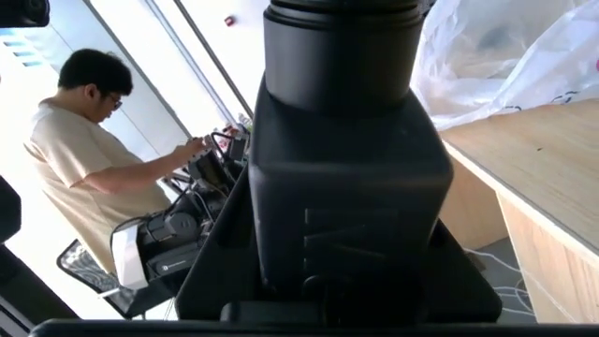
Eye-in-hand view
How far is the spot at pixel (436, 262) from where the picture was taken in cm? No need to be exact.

8

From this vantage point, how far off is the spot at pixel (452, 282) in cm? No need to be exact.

7

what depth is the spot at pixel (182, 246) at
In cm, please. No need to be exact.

67

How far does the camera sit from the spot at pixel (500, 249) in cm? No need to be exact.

128

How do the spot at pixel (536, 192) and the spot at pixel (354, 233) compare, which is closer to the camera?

spot at pixel (354, 233)

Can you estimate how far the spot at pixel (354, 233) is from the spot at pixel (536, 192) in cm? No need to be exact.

30

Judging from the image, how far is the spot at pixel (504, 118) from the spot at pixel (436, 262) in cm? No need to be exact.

40

